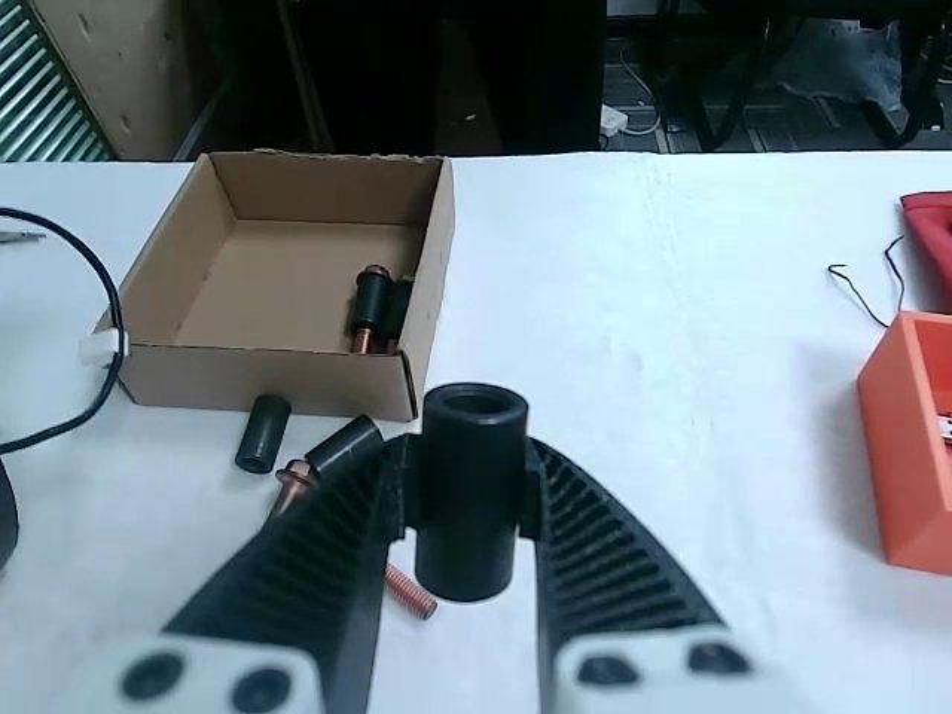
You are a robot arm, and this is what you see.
**How wide does the cardboard box near <240, 289> measure?
[A] 11.1 inches
[B] 20.0 inches
[C] 6.2 inches**
[C] 6.2 inches

